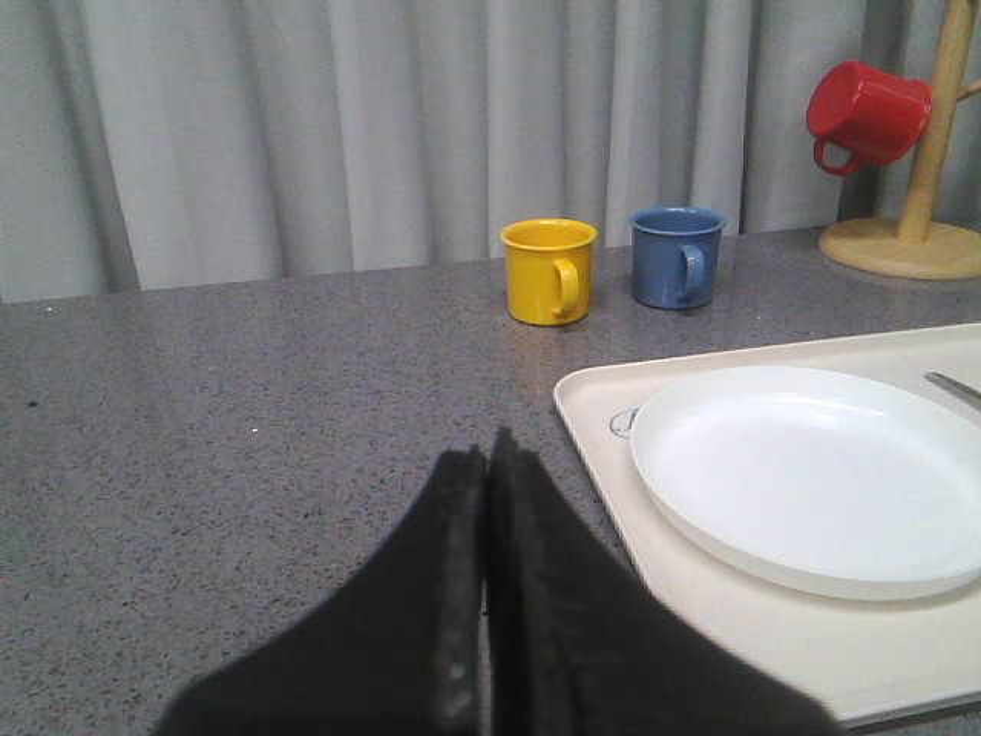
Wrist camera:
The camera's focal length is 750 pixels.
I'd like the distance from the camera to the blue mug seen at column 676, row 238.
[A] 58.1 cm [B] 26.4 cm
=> [A] 58.1 cm
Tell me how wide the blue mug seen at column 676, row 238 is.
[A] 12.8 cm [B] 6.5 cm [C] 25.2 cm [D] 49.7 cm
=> [B] 6.5 cm
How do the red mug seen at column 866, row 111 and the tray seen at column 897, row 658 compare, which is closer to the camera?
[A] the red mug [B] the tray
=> [B] the tray
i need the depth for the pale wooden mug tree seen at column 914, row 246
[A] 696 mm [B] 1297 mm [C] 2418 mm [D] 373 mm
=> [A] 696 mm
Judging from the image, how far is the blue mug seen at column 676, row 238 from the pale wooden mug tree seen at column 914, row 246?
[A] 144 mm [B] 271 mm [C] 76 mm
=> [B] 271 mm
